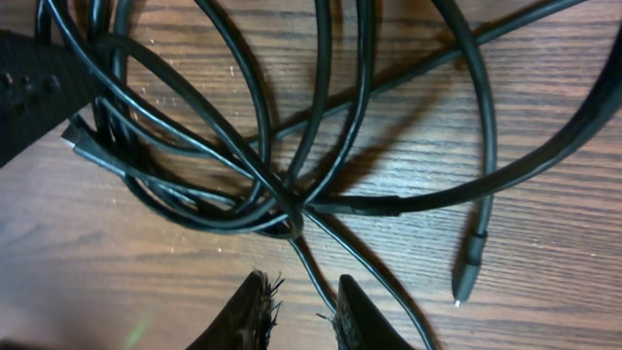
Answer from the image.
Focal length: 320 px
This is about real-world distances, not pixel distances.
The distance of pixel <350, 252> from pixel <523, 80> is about 9.4cm.
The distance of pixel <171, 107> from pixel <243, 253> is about 8.3cm.
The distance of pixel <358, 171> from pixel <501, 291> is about 8.6cm.
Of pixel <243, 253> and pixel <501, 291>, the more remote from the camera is pixel <243, 253>.
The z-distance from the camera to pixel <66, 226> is 19.7cm.
